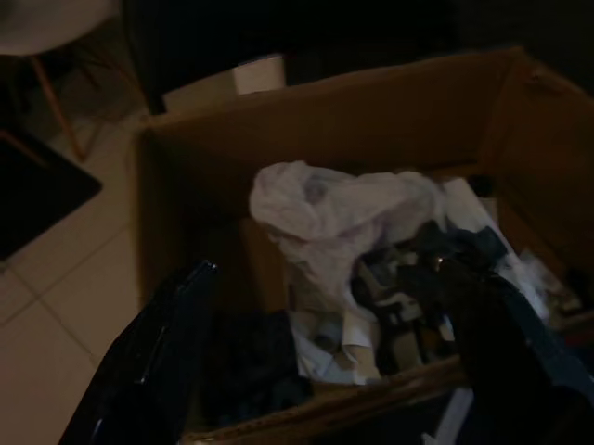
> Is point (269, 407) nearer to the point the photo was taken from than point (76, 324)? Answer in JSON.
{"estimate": true}
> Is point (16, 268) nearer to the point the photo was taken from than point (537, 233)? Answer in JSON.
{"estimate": false}
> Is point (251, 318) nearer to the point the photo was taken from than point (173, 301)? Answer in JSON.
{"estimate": false}
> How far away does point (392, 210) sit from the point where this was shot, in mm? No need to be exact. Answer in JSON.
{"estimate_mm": 392}
